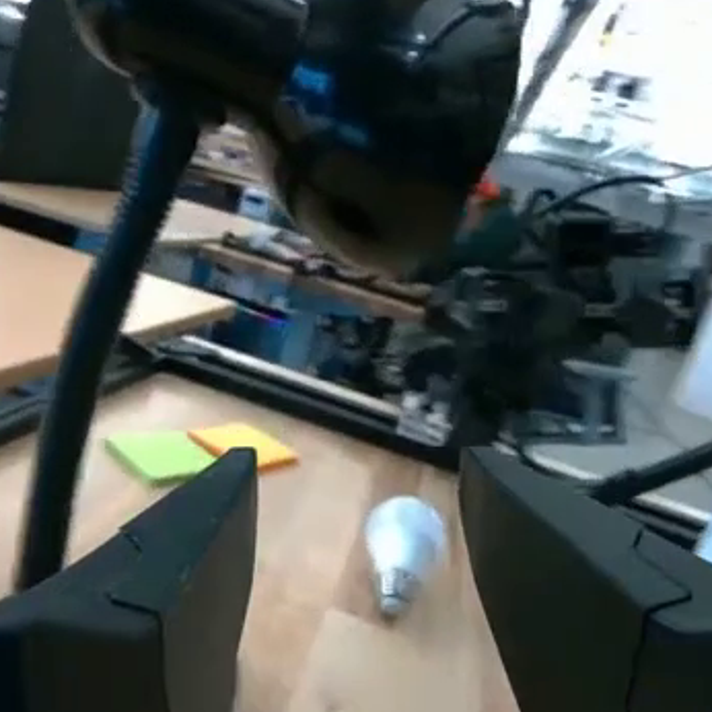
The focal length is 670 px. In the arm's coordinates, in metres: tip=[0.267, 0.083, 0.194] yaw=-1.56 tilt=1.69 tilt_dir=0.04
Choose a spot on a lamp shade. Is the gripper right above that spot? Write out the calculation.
Lamp shade: pixel (359, 75)
Spot straight below the gripper: below the image
Error right in the image ≈ -0.016 m
Error up in the image ≈ 0.149 m
Image right, in the arm's axes = (cos(yaw), sin(yaw)) = (cos(-1.56), sin(-1.56)) = (0.011, -1.000)
Image up, in the arm's axes = (-sin(yaw), cos(yaw)) = (1.000, 0.011)
Move = error right × image right + error up × image up = -0.016 × (0.011, -1.000) + 0.149 × (1.000, 0.011) = (0.149, 0.018) m
Target = tip + move = (0.267, 0.083) + (0.149, 0.018) = (0.416, 0.101) m
Length of the move = √(0.149² + 0.018²) = 0.150 m
Lined up (within 0.02 m)? 0.150 ≥ 0.02, so no
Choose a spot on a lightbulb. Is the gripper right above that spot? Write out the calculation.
Lightbulb: pixel (406, 523)
Spot straight below the gripper: below the image
Error right in the image ≈ 0.100 m
Error up in the image ≈ 0.325 m
Image right, in the arm's axes = (cos(yaw), sin(yaw)) = (cos(-1.56), sin(-1.56)) = (0.011, -1.000)
Image up, in the arm's axes = (-sin(yaw), cos(yaw)) = (1.000, 0.011)
Move = error right × image right + error up × image up = 0.100 × (0.011, -1.000) + 0.325 × (1.000, 0.011) = (0.326, -0.096) m
Target = tip + move = (0.267, 0.083) + (0.326, -0.096) = (0.593, -0.013) m
Length of the move = √(0.326² + (-0.096)²) = 0.340 m
Lined up (within 0.02 m)? 0.340 ≥ 0.02, so no
